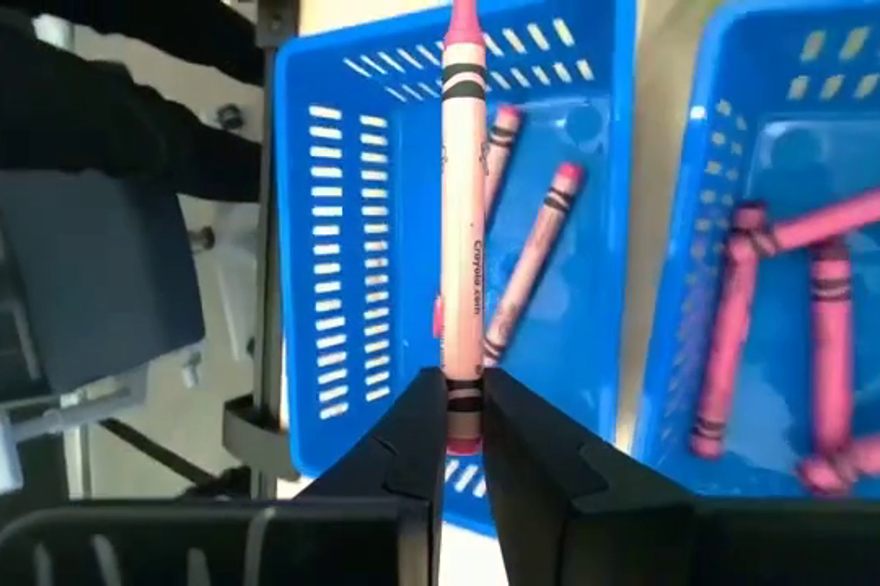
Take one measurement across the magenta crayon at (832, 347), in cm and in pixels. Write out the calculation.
True size ≈ 6.0 cm
Endpoints: (832, 238), (832, 453)
Apparent size = 453 - 238 = 215 px
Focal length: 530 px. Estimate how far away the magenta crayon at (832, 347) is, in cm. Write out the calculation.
Distance = focal length * true size / apparent size = 530 * 6.0 / 215 = 14.8 cm
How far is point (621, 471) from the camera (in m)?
0.064
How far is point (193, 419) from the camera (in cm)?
171.5
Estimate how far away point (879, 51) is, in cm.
11.1
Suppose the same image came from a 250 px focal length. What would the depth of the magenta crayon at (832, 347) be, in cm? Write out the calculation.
Distance = focal length * true size / apparent size = 250 * 6.0 / 215 = 7.0 cm
